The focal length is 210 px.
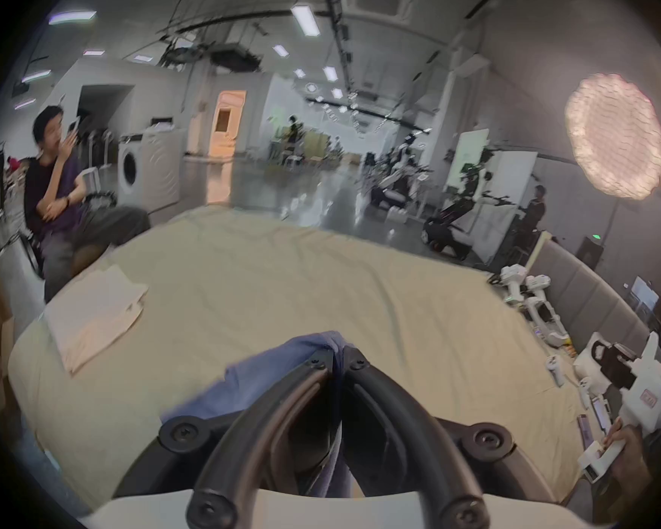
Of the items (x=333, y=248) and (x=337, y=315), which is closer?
(x=337, y=315)

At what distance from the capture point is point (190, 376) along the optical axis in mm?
295

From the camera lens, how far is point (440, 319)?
0.603 metres

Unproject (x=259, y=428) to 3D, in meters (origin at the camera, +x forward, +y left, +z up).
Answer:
(0.052, 0.023, -0.051)

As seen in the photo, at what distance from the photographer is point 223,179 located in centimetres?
349.4

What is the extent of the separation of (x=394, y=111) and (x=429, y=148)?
2.096 meters

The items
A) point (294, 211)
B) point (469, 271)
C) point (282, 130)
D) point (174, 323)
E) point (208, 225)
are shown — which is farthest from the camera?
point (282, 130)

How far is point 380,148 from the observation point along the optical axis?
601.9cm

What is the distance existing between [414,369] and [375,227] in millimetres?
2558

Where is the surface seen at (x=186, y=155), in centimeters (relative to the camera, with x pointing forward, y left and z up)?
(508.1, 447.0, 329.8)

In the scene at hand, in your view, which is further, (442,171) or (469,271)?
(442,171)

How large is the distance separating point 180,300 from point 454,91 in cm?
685.3

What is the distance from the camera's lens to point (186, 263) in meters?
0.557

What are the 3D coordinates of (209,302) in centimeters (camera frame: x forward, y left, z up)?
(45.8, 29.1, -9.2)

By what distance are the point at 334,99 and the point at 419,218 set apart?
204.44 inches

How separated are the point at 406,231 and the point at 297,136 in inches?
189.60

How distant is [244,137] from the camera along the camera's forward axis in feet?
18.187

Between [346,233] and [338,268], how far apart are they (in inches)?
66.59

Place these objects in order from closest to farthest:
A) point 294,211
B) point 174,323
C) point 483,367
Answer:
point 174,323, point 483,367, point 294,211

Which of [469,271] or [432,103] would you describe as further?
[432,103]

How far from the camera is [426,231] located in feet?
8.759

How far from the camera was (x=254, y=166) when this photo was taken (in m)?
4.943

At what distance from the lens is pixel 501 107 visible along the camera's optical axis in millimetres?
3966
